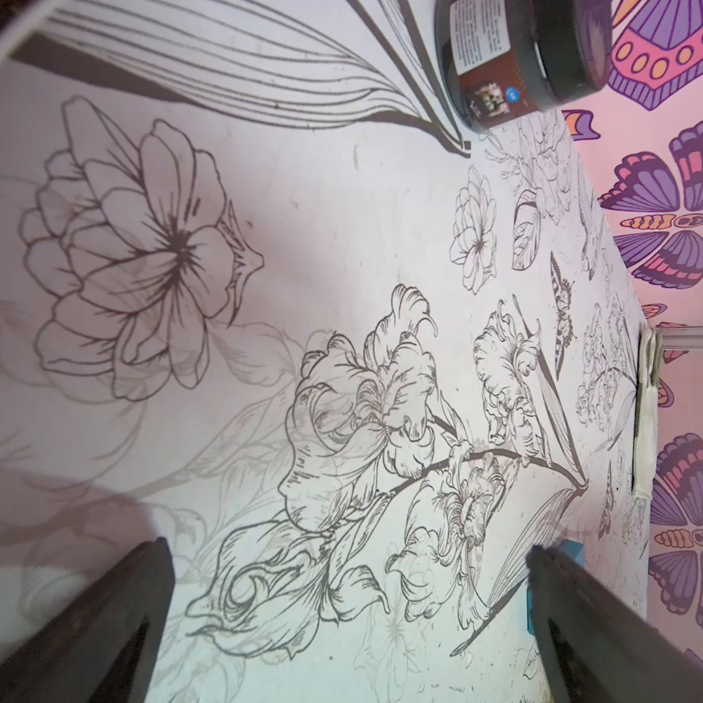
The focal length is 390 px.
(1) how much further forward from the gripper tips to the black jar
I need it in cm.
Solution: 13.7 cm
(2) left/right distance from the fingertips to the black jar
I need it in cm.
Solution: right by 7.3 cm
